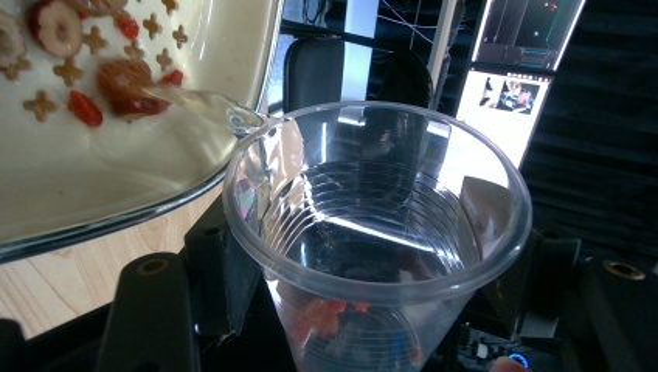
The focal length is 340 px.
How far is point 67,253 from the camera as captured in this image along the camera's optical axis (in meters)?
0.210

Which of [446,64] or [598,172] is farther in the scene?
[598,172]

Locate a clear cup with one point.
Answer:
(379, 225)

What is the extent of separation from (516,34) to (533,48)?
9.5 cm

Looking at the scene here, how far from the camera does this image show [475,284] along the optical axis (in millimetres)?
63

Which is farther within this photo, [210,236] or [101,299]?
[101,299]

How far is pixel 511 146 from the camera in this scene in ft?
5.192

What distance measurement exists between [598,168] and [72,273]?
2228 millimetres

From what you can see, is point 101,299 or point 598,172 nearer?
point 101,299

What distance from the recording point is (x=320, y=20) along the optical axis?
6.197 feet

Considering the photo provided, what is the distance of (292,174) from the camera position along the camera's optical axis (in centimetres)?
11.6

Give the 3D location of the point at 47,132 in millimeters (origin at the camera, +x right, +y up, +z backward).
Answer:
(-72, 14, -86)

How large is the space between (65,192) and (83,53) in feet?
0.123

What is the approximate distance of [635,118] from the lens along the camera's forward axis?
5.288 ft

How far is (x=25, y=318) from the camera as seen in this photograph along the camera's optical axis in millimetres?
198

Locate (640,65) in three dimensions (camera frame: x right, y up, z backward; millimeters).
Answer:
(1415, 548, -1518)

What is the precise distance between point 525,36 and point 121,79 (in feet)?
5.606

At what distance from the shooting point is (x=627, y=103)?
62.69 inches
